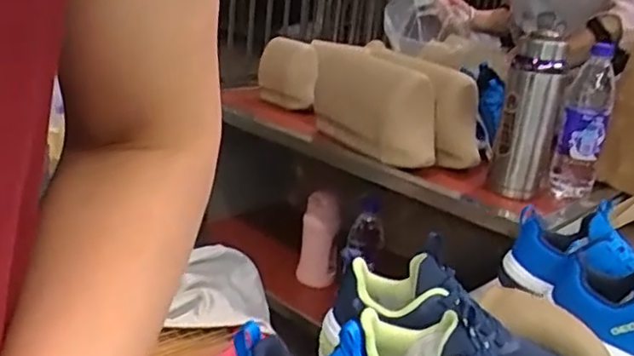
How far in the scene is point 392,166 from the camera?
100.7cm

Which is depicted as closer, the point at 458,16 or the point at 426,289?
the point at 426,289

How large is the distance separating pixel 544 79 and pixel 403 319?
509 millimetres

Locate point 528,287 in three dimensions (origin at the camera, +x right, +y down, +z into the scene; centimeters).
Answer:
(21.0, 10.9, 64.1)

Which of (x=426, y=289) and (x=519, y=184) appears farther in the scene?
(x=519, y=184)

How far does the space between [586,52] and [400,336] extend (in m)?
0.606

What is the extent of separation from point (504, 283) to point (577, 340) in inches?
5.27

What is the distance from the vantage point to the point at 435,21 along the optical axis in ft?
4.800

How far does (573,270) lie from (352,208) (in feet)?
2.162

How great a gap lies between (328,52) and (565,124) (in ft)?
1.579

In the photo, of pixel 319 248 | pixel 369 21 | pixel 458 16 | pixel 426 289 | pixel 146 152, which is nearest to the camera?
pixel 146 152

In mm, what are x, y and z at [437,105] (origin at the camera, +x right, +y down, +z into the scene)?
(185, -112, 994)

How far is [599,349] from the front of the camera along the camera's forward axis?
52.7 cm

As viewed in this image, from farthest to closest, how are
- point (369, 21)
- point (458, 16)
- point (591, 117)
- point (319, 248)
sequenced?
point (369, 21)
point (458, 16)
point (319, 248)
point (591, 117)

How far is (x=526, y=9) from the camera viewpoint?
1429mm

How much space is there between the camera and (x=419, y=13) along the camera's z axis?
143.7cm

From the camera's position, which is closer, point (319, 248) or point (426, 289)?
point (426, 289)

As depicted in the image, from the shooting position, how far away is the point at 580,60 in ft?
2.992

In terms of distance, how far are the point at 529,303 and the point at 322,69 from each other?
27.27 inches

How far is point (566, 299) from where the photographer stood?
623 millimetres

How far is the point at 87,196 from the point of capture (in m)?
0.288

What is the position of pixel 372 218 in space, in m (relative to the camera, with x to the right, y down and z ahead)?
(0.094, 0.068, 1.091)

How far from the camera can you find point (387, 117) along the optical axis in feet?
3.345
